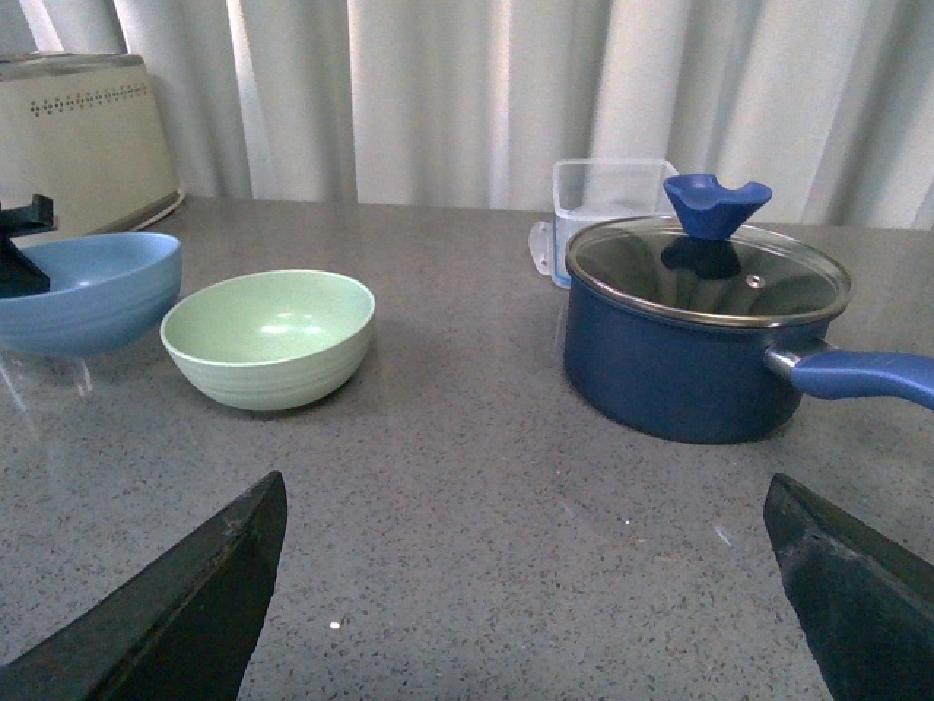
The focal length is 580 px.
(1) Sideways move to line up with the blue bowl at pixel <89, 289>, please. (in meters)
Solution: About 0.237 meters left.
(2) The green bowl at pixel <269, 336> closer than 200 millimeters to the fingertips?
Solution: no
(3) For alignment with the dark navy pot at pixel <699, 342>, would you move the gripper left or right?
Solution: Right, that's it.
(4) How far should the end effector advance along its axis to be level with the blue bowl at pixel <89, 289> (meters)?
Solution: It's 0.245 meters.
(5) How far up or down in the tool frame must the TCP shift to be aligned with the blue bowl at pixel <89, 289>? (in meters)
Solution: The gripper's vertical error to the blue bowl at pixel <89, 289>, expressed in its own frame, is 0.069 meters down.
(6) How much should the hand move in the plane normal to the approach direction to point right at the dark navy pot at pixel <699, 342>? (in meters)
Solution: Go 0.118 meters right and 0.081 meters down.
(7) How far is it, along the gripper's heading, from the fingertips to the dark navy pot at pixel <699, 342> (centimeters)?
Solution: That'd be 20.2 centimeters.
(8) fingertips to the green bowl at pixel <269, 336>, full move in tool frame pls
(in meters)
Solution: Move 0.159 meters left, 0.137 meters down and 0.312 meters forward.
